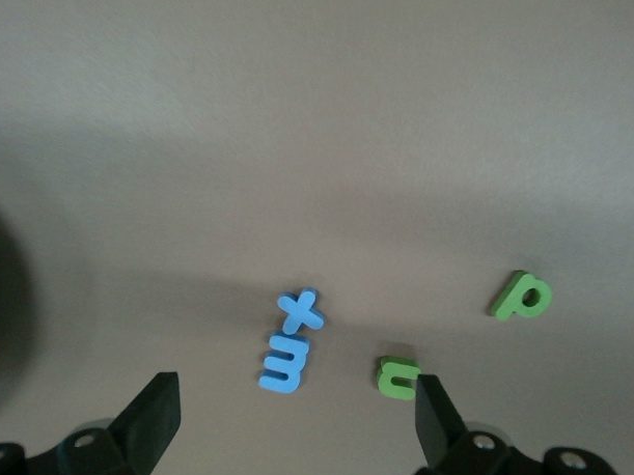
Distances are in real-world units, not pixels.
The distance of the spot at pixel 535,464 from the spot at pixel 551,387 is about 0.18 m.
The spot at pixel 551,387 appears at a camera distance of 0.25 m.
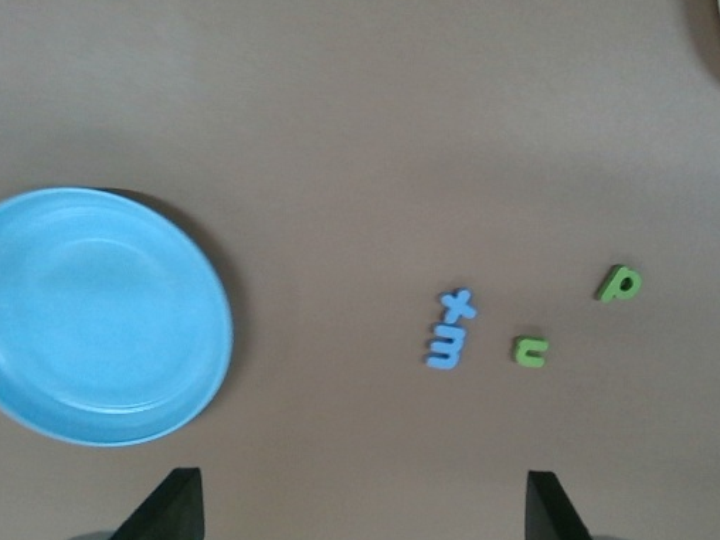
The distance of the spot at pixel 33,299 from the spot at pixel 662,75 is about 0.49 m.
The spot at pixel 689,61 appears at a camera distance of 0.38 m.
